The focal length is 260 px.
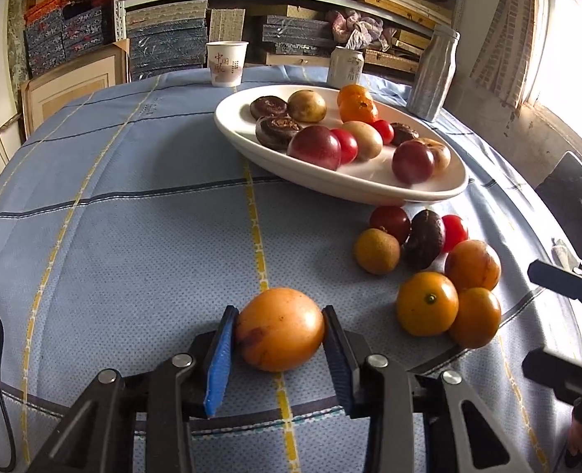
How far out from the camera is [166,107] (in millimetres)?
305

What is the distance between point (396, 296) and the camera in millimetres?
146

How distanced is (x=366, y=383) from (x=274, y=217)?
12.8cm

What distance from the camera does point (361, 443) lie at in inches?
3.44

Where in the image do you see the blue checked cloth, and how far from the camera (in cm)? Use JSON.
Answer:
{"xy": [117, 234], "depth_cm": 14.8}

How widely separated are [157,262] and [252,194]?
0.087m

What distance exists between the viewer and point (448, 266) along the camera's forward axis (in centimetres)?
14.8

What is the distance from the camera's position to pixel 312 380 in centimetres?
10.8

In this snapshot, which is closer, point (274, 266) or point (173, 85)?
point (274, 266)

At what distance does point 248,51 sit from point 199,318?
144.5 cm

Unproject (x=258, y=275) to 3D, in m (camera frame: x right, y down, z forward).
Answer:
(-0.019, 0.022, 0.145)

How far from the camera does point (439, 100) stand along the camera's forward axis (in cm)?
39.0

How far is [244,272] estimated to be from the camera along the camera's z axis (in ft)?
0.476

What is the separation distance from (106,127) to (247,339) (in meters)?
0.347

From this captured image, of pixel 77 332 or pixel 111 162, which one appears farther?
pixel 111 162

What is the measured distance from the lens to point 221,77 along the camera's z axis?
0.368 meters

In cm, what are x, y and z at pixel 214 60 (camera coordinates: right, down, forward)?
(-12.5, -30.2, 34.4)

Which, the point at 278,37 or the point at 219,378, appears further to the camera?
the point at 278,37
